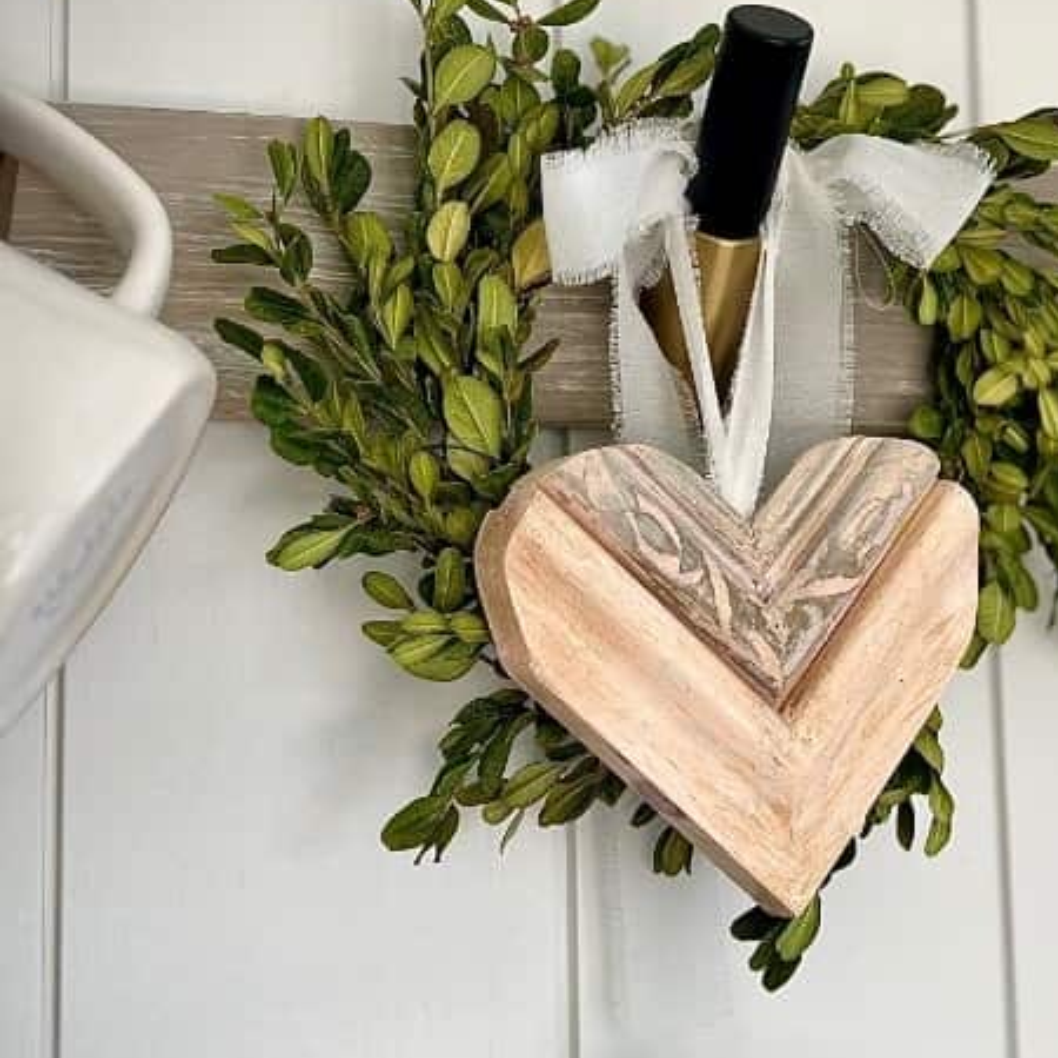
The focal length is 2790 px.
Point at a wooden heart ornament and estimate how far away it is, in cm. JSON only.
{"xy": [739, 635], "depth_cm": 63.9}
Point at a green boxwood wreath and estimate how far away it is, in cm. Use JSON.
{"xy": [476, 365], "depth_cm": 65.8}
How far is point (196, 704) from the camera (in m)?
0.679
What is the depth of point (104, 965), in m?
0.668
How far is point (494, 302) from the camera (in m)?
0.654
